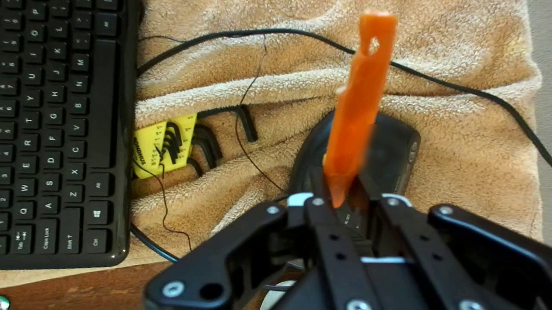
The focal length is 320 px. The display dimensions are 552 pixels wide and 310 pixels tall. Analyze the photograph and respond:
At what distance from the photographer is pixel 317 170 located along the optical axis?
0.16 metres

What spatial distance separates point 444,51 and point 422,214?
25.1cm

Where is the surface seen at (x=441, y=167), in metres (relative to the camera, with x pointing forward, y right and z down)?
(0.310, 0.160, 0.011)

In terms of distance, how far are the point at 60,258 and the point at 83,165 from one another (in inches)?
3.14

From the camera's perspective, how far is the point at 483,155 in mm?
308

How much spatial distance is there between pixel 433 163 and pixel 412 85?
0.259 feet

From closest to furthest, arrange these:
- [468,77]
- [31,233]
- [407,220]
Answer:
[407,220]
[31,233]
[468,77]

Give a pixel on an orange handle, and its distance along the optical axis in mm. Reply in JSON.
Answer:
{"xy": [360, 99], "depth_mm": 125}

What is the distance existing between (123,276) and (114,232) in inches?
2.74

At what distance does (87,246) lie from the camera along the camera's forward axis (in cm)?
26.4

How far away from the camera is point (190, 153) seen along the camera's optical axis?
0.31 meters

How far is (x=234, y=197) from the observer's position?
0.31 meters

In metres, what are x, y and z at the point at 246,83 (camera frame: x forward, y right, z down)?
(0.283, -0.029, -0.065)

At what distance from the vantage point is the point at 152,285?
3.30 inches

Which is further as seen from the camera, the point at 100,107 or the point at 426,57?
the point at 426,57

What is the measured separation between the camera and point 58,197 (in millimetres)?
266

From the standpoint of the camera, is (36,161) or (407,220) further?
(36,161)

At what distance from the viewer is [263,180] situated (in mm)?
304
